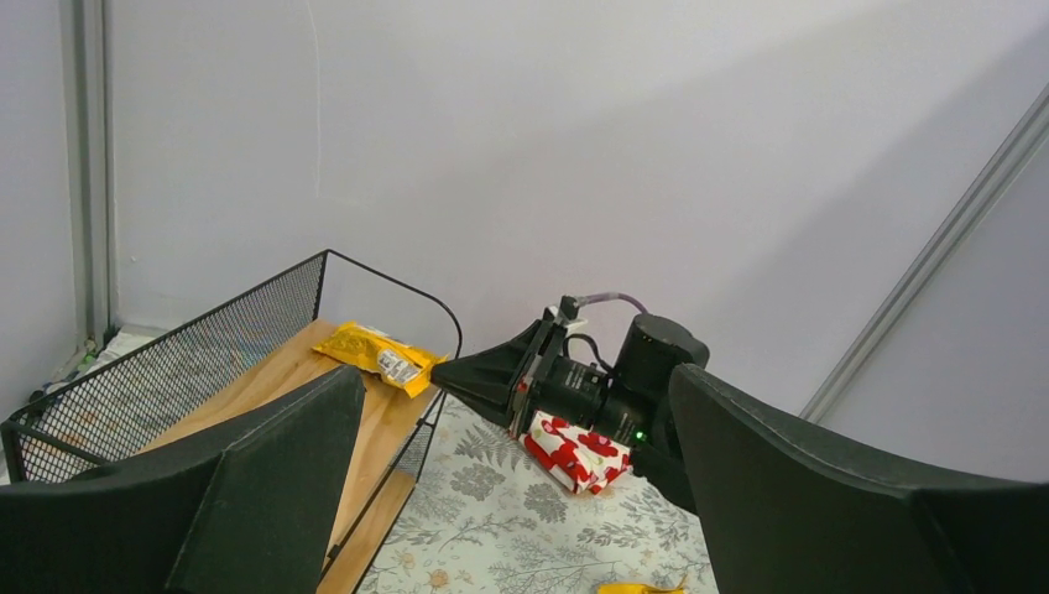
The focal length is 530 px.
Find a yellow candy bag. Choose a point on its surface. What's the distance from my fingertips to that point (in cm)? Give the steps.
Where the fingertips would meet: at (519, 370), depth ≈ 14.9 cm
Yellow candy bag: at (359, 345), depth ≈ 50.0 cm
Ahead = object depth - fingertip depth = 50.0 - 14.9 = 35.1 cm
Right of the fingertips ≈ -15.5 cm
Down from the fingertips ≈ 2.2 cm
Total distance = √(ahead² + right² + down²) = √(35.1² + (-15.5)² + 2.2²) = 38.4 cm
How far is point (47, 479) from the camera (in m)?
0.30
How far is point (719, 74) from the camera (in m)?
0.67
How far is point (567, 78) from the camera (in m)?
0.64
